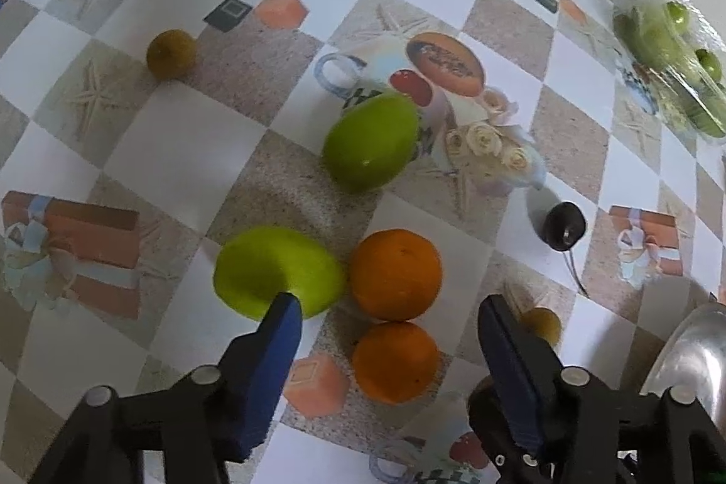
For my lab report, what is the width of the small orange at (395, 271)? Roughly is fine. 39 millimetres
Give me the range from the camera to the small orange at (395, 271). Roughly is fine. 153 millimetres
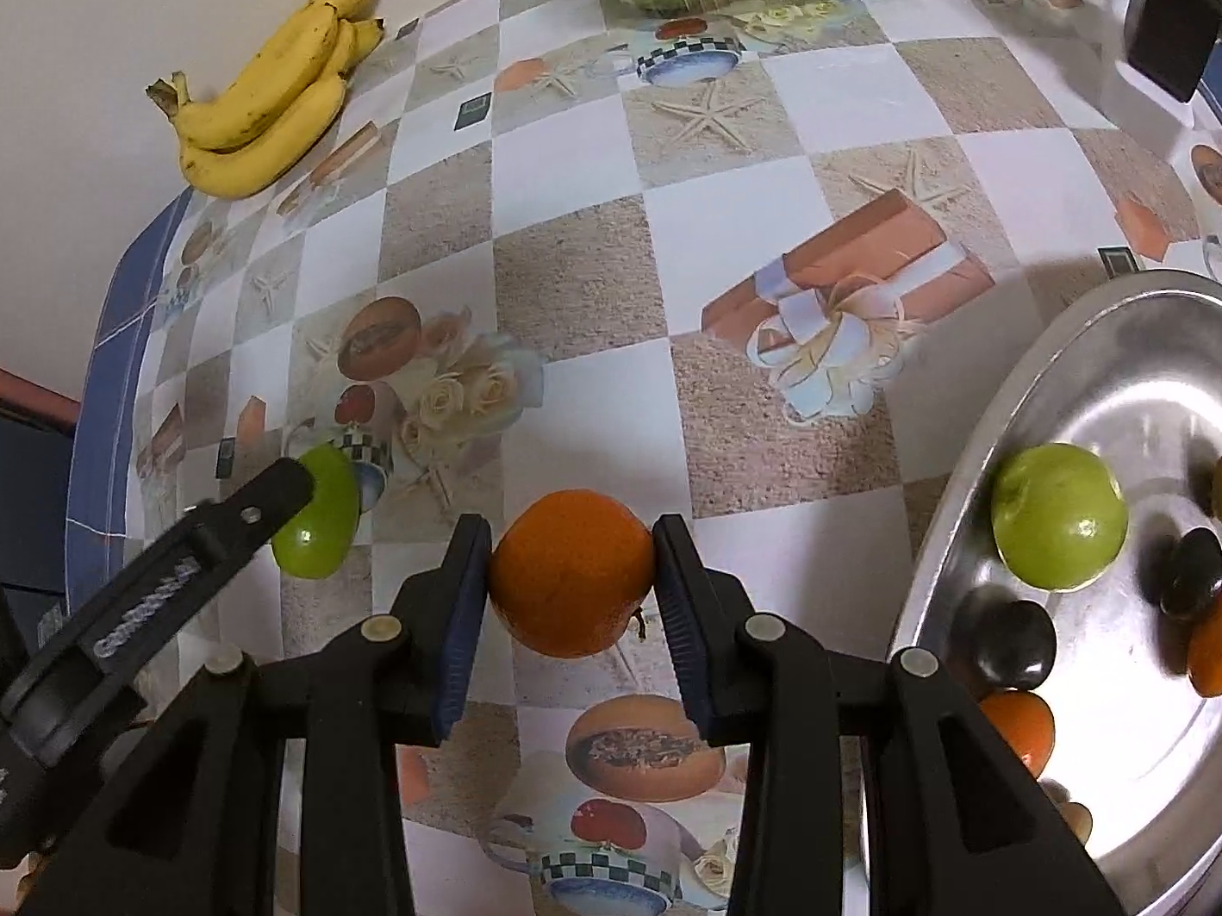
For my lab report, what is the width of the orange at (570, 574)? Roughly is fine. 33 millimetres
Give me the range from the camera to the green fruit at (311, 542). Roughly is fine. 187 millimetres
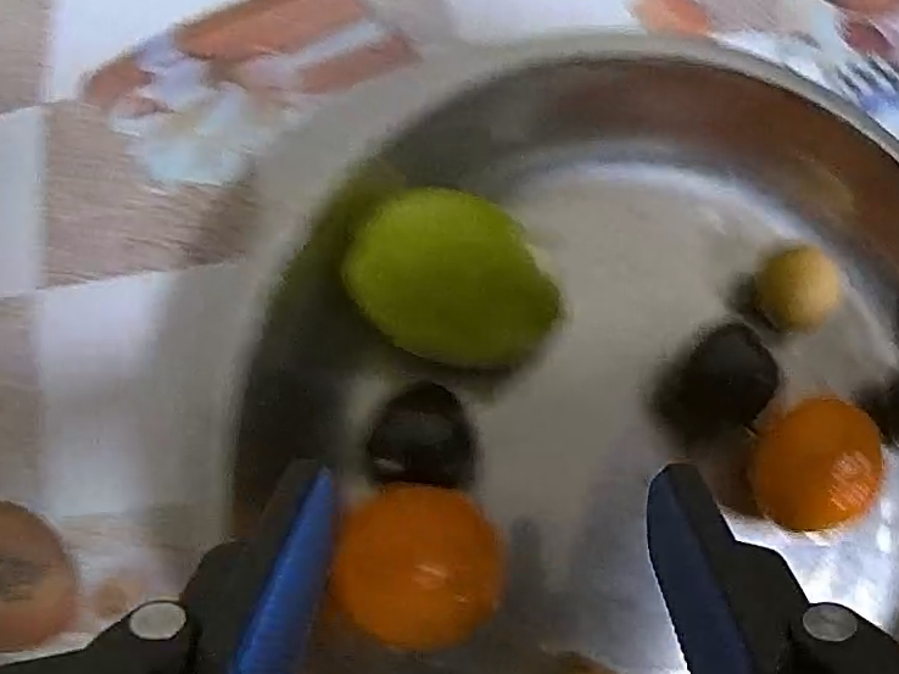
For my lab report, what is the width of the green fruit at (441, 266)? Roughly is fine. 49 millimetres
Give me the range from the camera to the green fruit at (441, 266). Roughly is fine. 167 millimetres
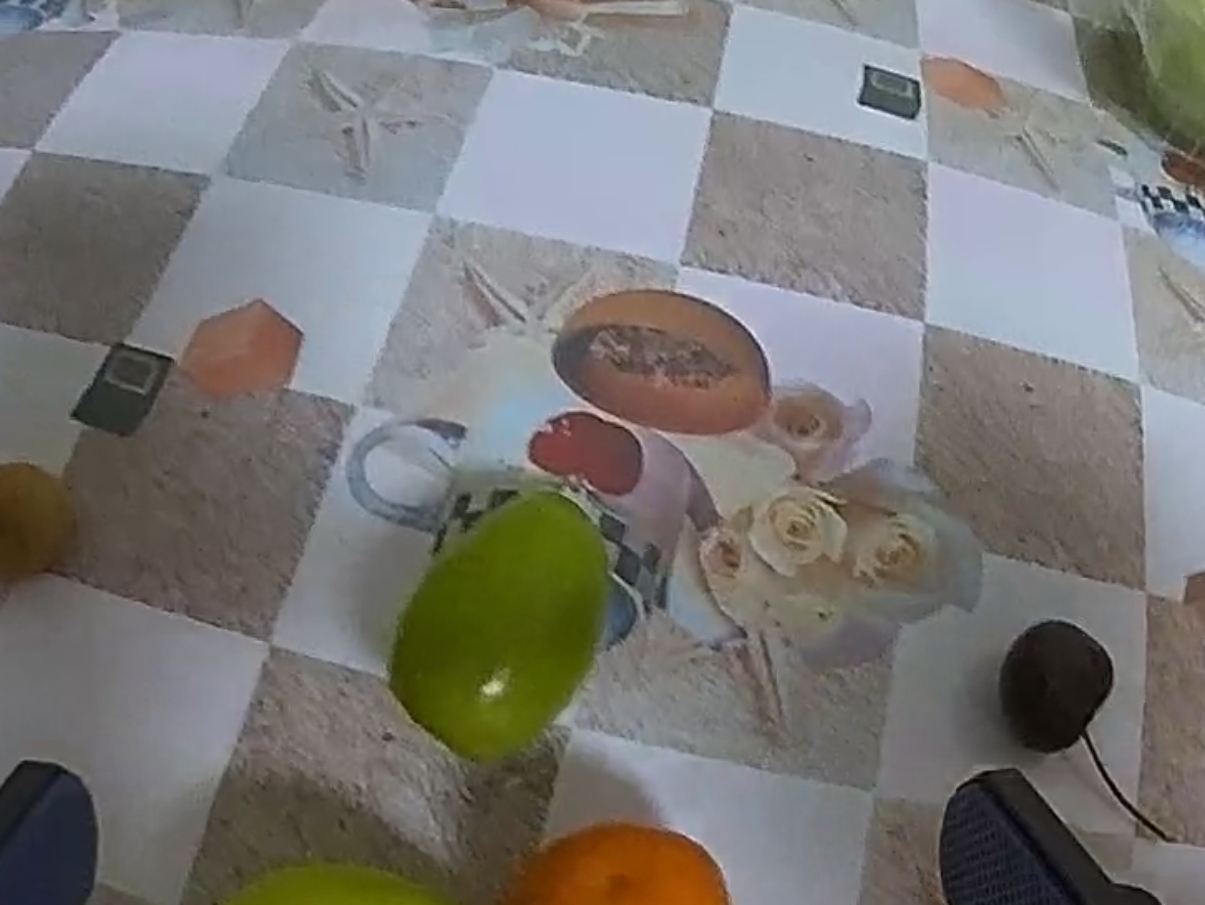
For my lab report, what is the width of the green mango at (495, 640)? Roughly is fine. 35 millimetres
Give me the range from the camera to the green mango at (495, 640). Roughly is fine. 184 millimetres
